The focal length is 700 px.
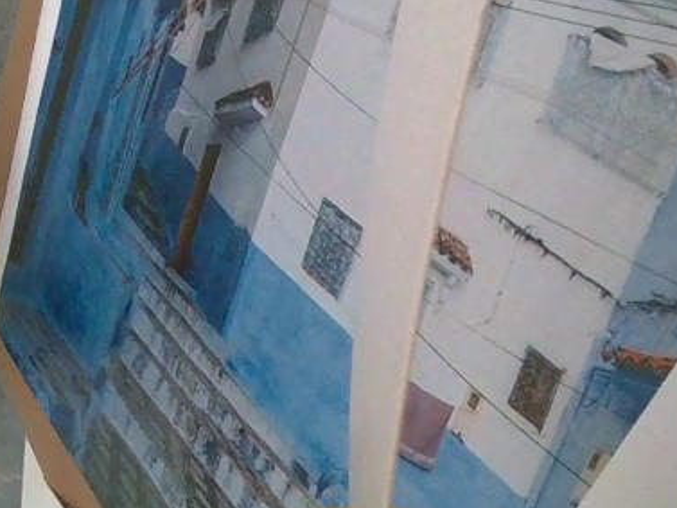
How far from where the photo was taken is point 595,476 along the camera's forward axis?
128mm

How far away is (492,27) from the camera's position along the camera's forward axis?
0.472ft

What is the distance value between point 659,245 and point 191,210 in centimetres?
14.6

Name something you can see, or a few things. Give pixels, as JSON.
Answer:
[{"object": "cream mat", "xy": [422, 122]}]

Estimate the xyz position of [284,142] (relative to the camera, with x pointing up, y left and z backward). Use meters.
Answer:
(0.030, 0.014, -0.191)

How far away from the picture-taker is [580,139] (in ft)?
0.428

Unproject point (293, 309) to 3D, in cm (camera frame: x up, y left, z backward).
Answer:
(-1.5, 1.2, -18.9)

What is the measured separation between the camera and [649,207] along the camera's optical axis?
12.1 cm

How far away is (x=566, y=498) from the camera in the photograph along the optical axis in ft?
0.431

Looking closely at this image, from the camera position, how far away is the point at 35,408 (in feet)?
1.026

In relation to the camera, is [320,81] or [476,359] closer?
[476,359]

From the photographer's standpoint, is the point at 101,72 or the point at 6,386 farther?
the point at 6,386

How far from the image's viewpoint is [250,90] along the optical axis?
0.201 m

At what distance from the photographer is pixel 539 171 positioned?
136 mm

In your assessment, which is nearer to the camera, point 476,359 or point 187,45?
point 476,359

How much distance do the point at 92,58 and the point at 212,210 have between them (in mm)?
96

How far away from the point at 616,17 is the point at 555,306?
54 mm
